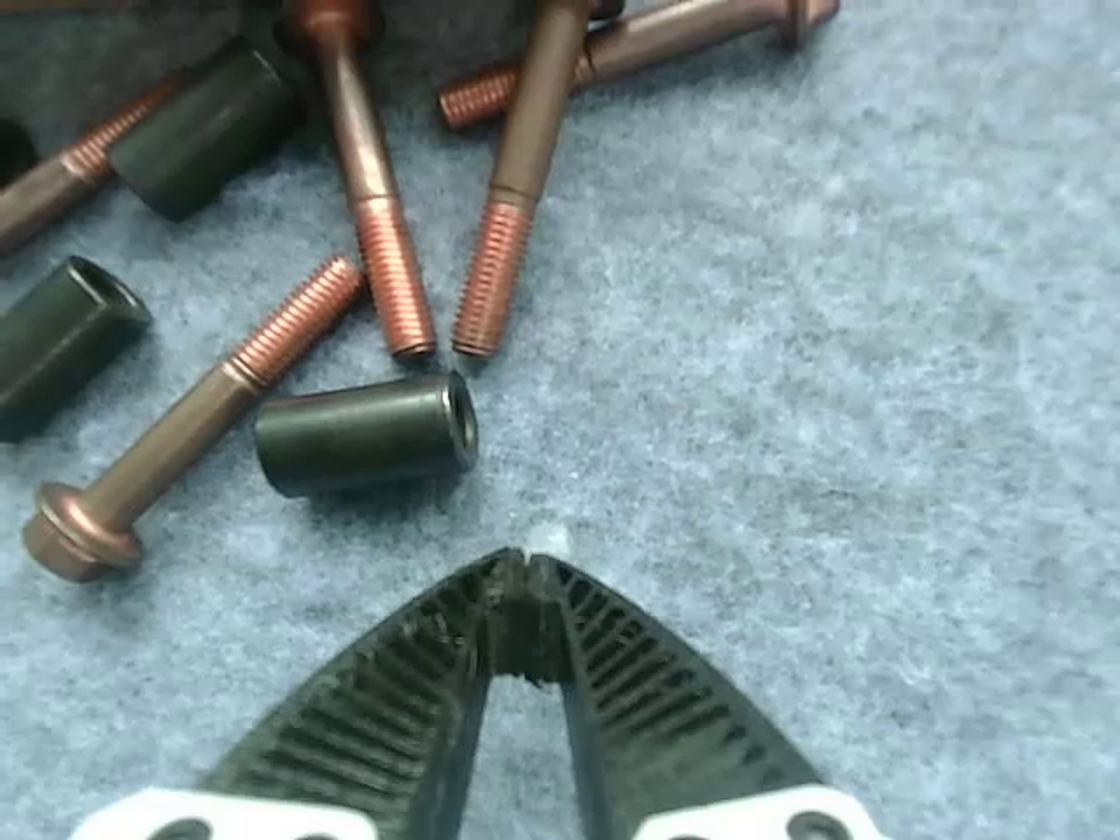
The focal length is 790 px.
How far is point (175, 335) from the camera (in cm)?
15.5
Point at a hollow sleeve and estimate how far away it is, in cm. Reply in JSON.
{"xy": [364, 436], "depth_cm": 13.1}
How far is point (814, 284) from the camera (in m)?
0.141
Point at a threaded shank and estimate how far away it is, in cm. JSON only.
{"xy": [88, 158], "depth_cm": 15.4}
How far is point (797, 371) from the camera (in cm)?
13.9
